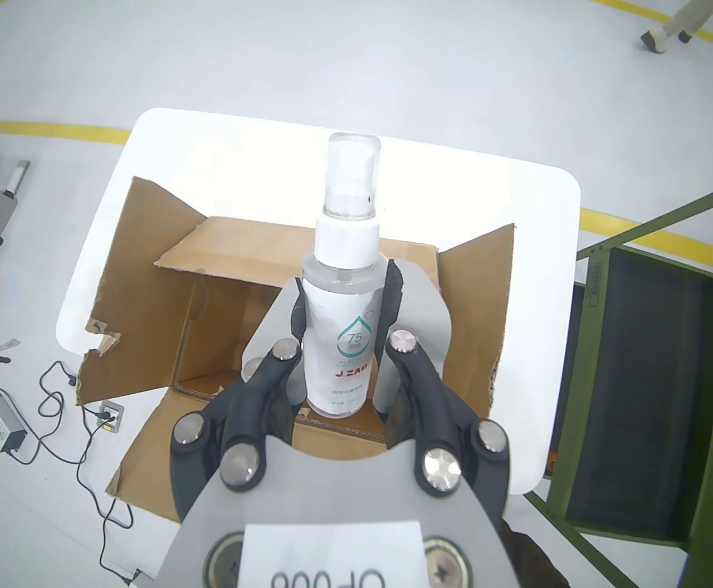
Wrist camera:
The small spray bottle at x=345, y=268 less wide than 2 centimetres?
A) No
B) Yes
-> A
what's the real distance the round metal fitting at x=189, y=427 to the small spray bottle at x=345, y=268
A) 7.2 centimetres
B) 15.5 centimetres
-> A
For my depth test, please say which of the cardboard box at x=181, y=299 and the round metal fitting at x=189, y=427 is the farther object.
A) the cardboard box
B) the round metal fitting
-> A
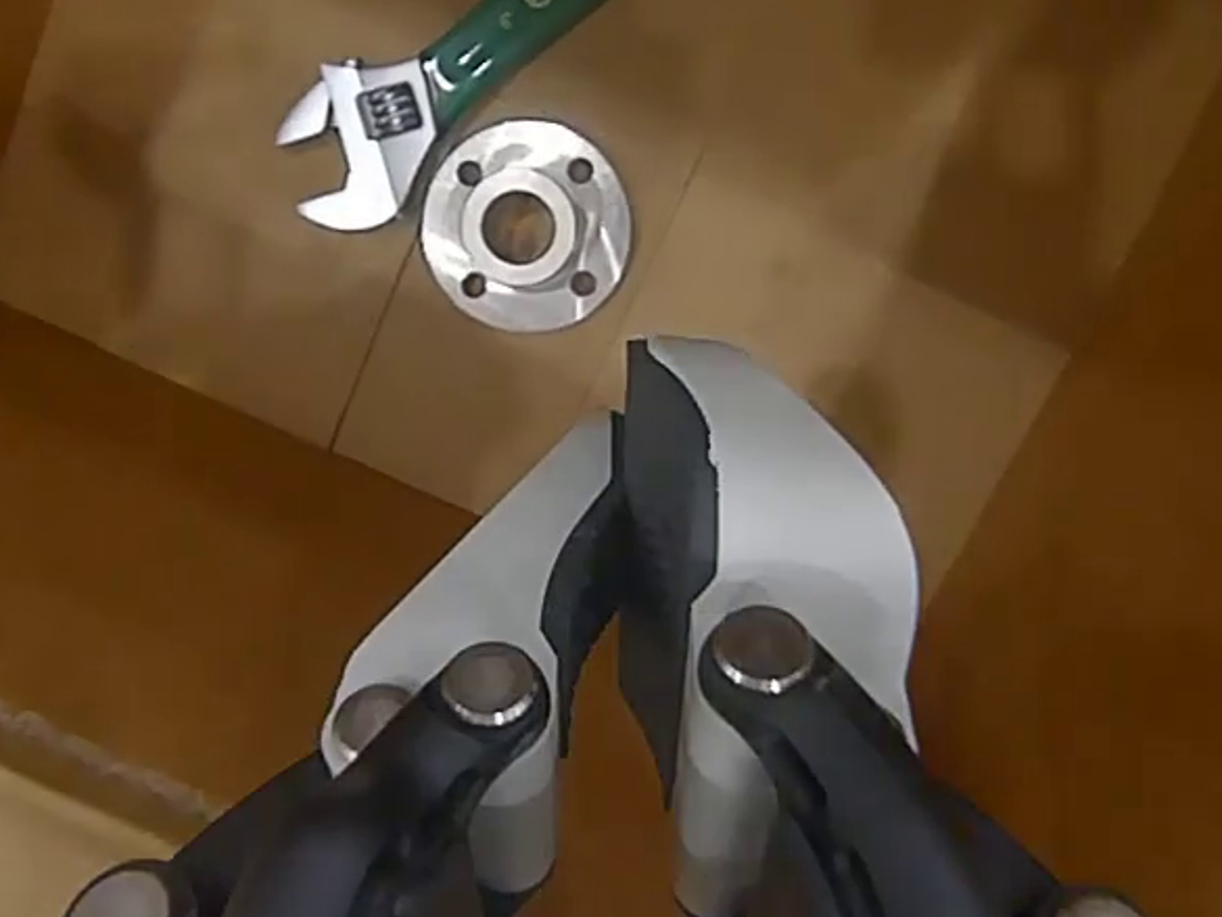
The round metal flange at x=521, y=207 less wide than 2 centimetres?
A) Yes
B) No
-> B
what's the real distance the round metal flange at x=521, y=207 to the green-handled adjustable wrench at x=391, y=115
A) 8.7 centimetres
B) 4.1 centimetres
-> B
